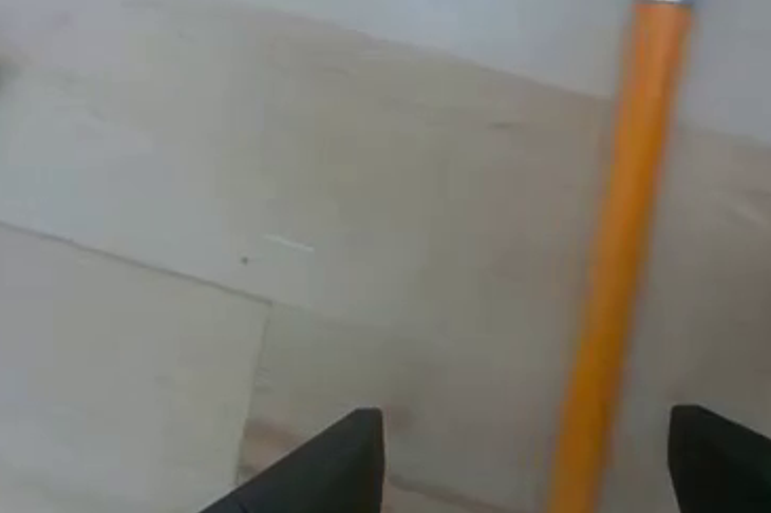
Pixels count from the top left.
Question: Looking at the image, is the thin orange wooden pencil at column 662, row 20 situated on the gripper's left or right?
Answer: right

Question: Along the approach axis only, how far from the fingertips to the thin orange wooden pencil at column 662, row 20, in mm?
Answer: 7

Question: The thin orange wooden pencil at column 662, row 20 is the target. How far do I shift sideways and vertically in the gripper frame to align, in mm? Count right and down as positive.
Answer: [17, -60]

